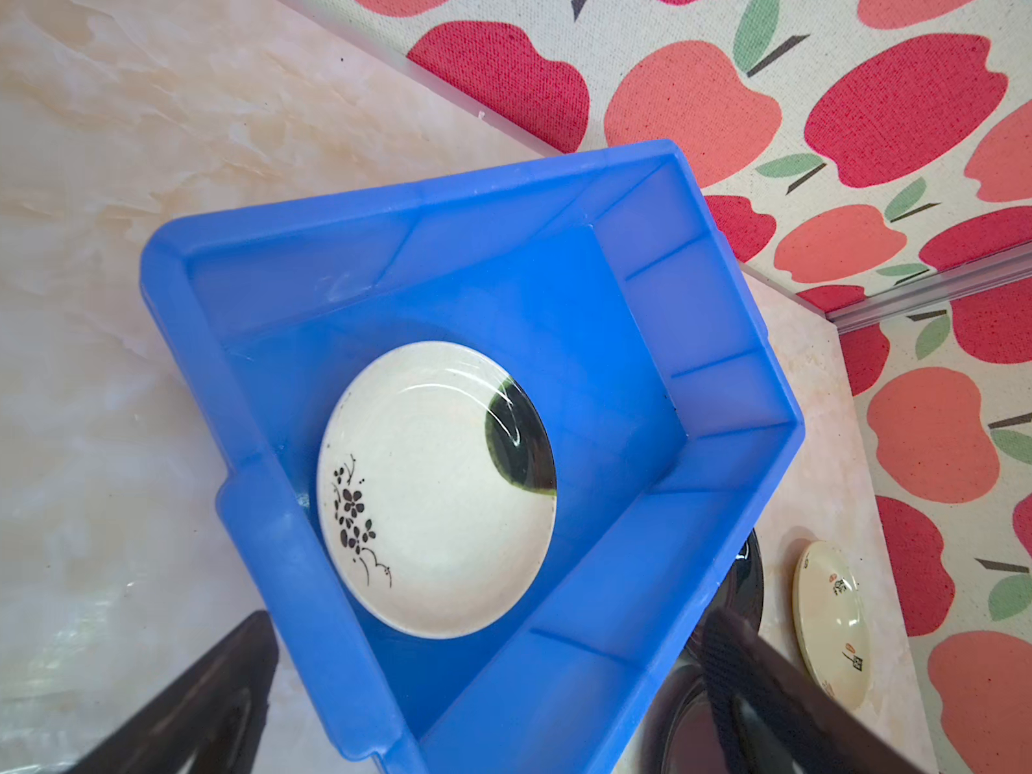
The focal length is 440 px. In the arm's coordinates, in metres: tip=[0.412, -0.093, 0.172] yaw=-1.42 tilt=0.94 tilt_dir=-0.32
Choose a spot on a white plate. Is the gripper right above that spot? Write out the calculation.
White plate: at (437, 474)
Spot straight below the gripper: (323, 583)
Error right in the picture ≈ 0.056 m
Error up in the picture ≈ 0.054 m
Picture right, in the arm's axes = (cos(yaw), sin(yaw)) = (cos(-1.42), sin(-1.42)) = (0.150, -0.989)
Picture up, in the arm's axes = (-sin(yaw), cos(yaw)) = (0.989, 0.150)
Move = error right × picture right + error up × picture up = 0.056 × (0.150, -0.989) + 0.054 × (0.989, 0.150) = (0.062, -0.047) m
New position = tip + move = (0.412, -0.093) + (0.062, -0.047) = (0.474, -0.140) m
Distance to move = √(0.062² + (-0.047)²) = 0.078 m
Lined up (within 0.02 m)? 0.078 ≥ 0.02, so no
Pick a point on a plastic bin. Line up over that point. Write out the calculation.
Plastic bin: at (562, 263)
Spot straight below the gripper: (323, 583)
Error right in the picture ≈ 0.169 m
Error up in the picture ≈ 0.230 m
Picture right, in the arm's axes = (cos(yaw), sin(yaw)) = (cos(-1.42), sin(-1.42)) = (0.150, -0.989)
Picture up, in the arm's axes = (-sin(yaw), cos(yaw)) = (0.989, 0.150)
Move = error right × picture right + error up × picture up = 0.169 × (0.150, -0.989) + 0.230 × (0.989, 0.150) = (0.253, -0.133) m
New position = tip + move = (0.412, -0.093) + (0.253, -0.133) = (0.665, -0.226) m
Distance to move = √(0.253² + (-0.133)²) = 0.286 m
Already lined up (within 0.02 m)? 0.286 ≥ 0.02, so no
